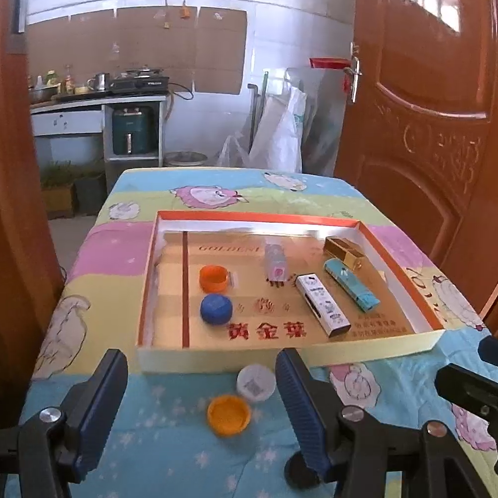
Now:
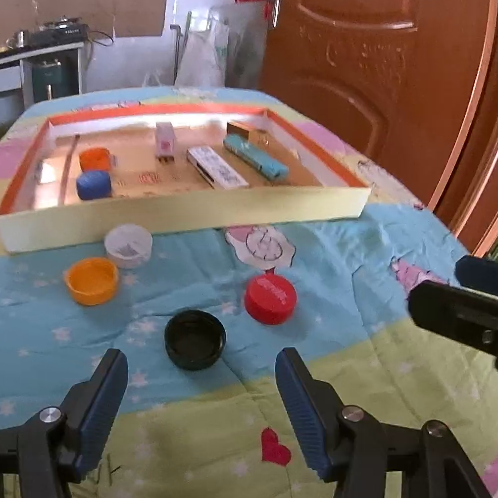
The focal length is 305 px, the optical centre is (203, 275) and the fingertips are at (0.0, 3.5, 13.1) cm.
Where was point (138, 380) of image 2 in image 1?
[263, 497]
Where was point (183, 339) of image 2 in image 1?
[298, 470]
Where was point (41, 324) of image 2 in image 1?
[183, 448]
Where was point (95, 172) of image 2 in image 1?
[217, 296]
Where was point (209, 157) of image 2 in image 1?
[316, 289]
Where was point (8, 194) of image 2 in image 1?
[142, 317]
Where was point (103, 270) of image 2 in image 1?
[238, 407]
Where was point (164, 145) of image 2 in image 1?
[277, 272]
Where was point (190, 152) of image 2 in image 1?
[299, 279]
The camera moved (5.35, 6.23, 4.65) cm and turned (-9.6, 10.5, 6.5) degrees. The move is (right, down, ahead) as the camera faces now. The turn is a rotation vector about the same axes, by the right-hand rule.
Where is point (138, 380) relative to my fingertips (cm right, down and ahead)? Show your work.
Match in image 1: (263, 497)
Lens distortion: too large to triangulate
Estimated depth ~ 13.8 cm
Right of the camera ~ -3.1 cm
Down from the camera ~ 5.1 cm
Offset = (right, down, depth) - fingertips = (-3.1, 5.1, 13.8) - (0.0, 3.5, 13.1) = (-3.1, 1.6, 0.7) cm
Between the fingers? maybe
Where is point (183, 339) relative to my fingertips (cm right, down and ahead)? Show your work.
Match in image 1: (298, 470)
Lens distortion: too large to triangulate
Estimated depth ~ 15.0 cm
Right of the camera ~ -1.0 cm
Down from the camera ~ 3.3 cm
Offset = (right, down, depth) - fingertips = (-1.0, 3.3, 15.0) - (0.0, 3.5, 13.1) = (-1.0, -0.2, 1.9) cm
Between the fingers? no
